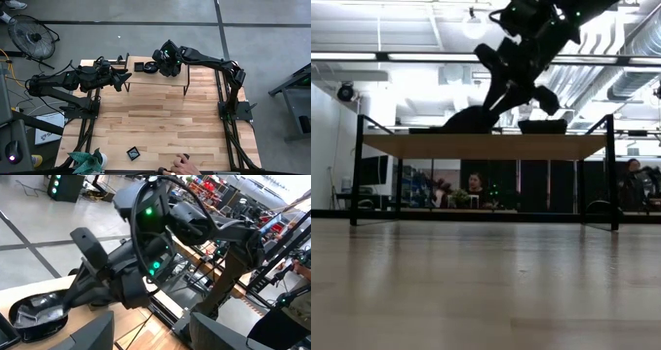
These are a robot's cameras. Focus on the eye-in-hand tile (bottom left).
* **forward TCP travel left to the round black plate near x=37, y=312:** 21.6 centimeters
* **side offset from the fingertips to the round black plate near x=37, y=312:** left 18.6 centimeters
